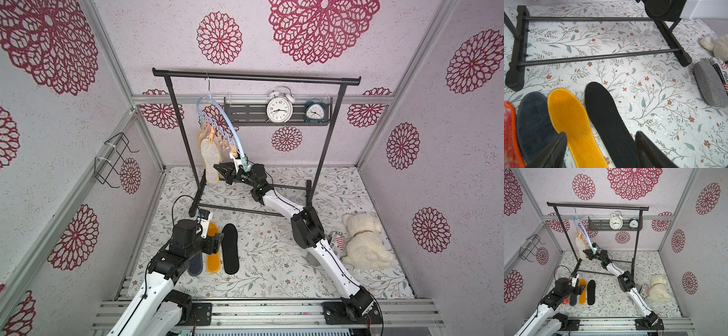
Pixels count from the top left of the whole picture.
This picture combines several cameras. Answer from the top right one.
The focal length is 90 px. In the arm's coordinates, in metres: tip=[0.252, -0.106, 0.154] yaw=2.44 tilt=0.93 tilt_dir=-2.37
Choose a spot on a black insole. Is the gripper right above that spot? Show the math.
Black insole: pixel (603, 113)
Going straight down, the gripper lands at: (595, 134)
Gap right in the image ≈ 0.017 m
Gap up in the image ≈ 0.045 m
Image right, in the arm's axes = (cos(yaw), sin(yaw)) = (cos(2.44), sin(2.44)) = (-0.764, 0.645)
Image up, in the arm's axes = (-sin(yaw), cos(yaw)) = (-0.645, -0.764)
Move = gap right * image right + gap up * image up = 0.017 * (-0.764, 0.645) + 0.045 * (-0.645, -0.764) = (-0.042, -0.023) m
New position = tip + move = (0.252, -0.106) + (-0.042, -0.023) = (0.210, -0.129) m
Length of the move = sqrt((-0.042)^2 + (-0.023)^2) = 0.048 m
Lined up (within 0.02 m)? 0.048 >= 0.02, so no
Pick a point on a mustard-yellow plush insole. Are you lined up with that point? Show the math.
Mustard-yellow plush insole: pixel (570, 116)
Going straight down, the gripper lands at: (595, 134)
Gap right in the image ≈ -0.063 m
Gap up in the image ≈ 0.037 m
Image right, in the arm's axes = (cos(yaw), sin(yaw)) = (cos(2.44), sin(2.44)) = (-0.764, 0.645)
Image up, in the arm's axes = (-sin(yaw), cos(yaw)) = (-0.645, -0.764)
Move = gap right * image right + gap up * image up = -0.063 * (-0.764, 0.645) + 0.037 * (-0.645, -0.764) = (0.024, -0.069) m
New position = tip + move = (0.252, -0.106) + (0.024, -0.069) = (0.276, -0.175) m
Length of the move = sqrt(0.024^2 + (-0.069)^2) = 0.073 m
Lined up (within 0.02 m)? 0.073 >= 0.02, so no
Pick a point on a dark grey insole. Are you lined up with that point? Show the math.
Dark grey insole: pixel (533, 116)
Going straight down, the gripper lands at: (595, 134)
Gap right in the image ≈ -0.145 m
Gap up in the image ≈ 0.036 m
Image right, in the arm's axes = (cos(yaw), sin(yaw)) = (cos(2.44), sin(2.44)) = (-0.764, 0.645)
Image up, in the arm's axes = (-sin(yaw), cos(yaw)) = (-0.645, -0.764)
Move = gap right * image right + gap up * image up = -0.145 * (-0.764, 0.645) + 0.036 * (-0.645, -0.764) = (0.088, -0.121) m
New position = tip + move = (0.252, -0.106) + (0.088, -0.121) = (0.340, -0.227) m
Length of the move = sqrt(0.088^2 + (-0.121)^2) = 0.150 m
Lined up (within 0.02 m)? 0.150 >= 0.02, so no
